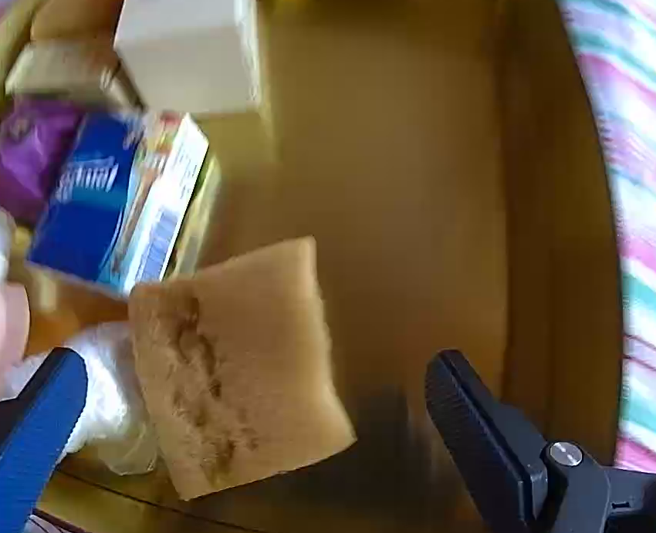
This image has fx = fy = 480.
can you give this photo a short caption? gripper over a cluttered brown surface
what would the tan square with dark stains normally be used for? wiping or cleaning surfaces
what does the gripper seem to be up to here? picking up or moving a stained square
Could you check if the spot located at (414, 113) is closer to the camera than 420 millimeters? Yes.
